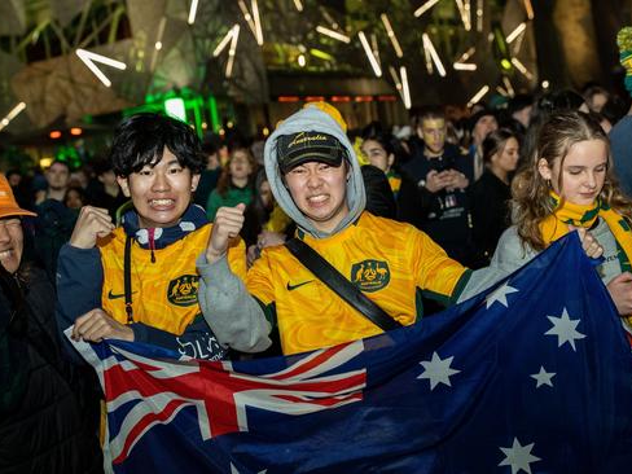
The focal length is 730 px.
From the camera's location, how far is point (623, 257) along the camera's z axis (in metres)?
3.21

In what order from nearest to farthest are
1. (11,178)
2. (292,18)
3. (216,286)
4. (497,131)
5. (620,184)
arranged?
(216,286), (620,184), (497,131), (11,178), (292,18)

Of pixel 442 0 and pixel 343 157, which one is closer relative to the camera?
pixel 343 157

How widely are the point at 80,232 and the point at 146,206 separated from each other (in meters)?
0.36

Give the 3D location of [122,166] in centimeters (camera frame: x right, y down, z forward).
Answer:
(-86, -31, 317)

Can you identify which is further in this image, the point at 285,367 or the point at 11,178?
the point at 11,178

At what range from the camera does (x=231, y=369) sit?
2.82 metres

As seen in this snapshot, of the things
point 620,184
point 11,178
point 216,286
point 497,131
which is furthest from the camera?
point 11,178

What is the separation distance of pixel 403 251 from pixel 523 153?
2.15 meters

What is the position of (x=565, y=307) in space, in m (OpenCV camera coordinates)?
(0.94, 0.27, 2.77)

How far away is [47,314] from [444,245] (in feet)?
13.9

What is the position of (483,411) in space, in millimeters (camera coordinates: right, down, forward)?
(632, 658, 2768)

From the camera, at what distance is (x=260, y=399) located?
2.83m

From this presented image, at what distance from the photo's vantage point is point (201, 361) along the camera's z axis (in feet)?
9.33

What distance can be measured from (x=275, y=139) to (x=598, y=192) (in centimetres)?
148

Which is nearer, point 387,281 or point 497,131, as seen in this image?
point 387,281

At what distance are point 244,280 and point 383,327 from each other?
2.03 ft

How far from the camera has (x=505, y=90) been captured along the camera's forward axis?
1100 inches

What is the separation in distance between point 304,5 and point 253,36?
6.83 ft

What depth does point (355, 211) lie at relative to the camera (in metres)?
3.08

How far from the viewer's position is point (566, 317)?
9.09ft

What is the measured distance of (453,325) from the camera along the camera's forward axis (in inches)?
109

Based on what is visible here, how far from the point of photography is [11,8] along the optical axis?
22790 mm
